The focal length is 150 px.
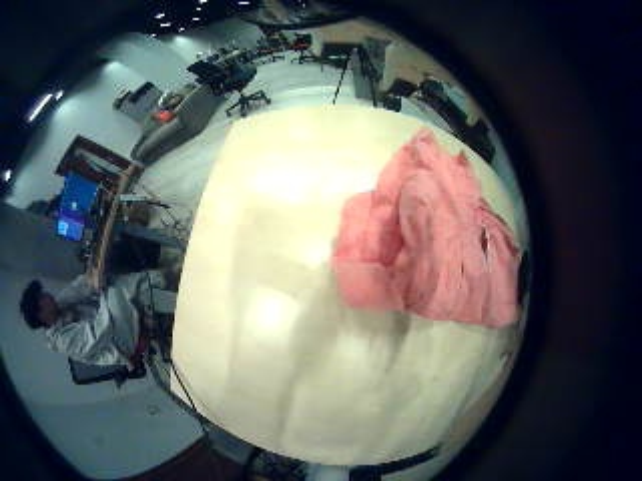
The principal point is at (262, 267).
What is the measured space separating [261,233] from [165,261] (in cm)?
168.5

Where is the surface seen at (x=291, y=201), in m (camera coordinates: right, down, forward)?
(0.046, -0.103, 0.222)

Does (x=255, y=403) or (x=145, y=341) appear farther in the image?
(x=145, y=341)

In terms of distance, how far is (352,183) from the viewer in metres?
0.187

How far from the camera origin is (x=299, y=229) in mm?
211

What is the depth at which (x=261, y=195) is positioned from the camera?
0.246 metres

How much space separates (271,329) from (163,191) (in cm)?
268.1

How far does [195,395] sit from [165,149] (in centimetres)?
397.2

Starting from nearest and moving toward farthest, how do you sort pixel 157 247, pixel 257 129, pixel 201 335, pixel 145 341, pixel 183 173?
pixel 201 335, pixel 257 129, pixel 145 341, pixel 157 247, pixel 183 173

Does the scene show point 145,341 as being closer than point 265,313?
No

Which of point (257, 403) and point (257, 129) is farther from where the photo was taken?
point (257, 129)

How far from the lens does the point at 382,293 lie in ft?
0.287

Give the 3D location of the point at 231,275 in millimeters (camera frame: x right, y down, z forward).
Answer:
(-52, 15, 247)

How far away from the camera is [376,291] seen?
0.293 feet

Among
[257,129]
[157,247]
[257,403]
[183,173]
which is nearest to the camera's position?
[257,403]

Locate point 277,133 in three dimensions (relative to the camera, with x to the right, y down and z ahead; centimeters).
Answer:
(3.3, -29.1, 25.7)

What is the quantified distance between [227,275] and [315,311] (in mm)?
150

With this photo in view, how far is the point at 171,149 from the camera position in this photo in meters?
2.320

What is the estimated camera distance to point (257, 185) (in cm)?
25.3

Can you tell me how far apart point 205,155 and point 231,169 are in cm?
199.5

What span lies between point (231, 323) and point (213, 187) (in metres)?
0.285

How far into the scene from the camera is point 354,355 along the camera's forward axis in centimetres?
15.7

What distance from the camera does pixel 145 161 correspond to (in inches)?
102.61
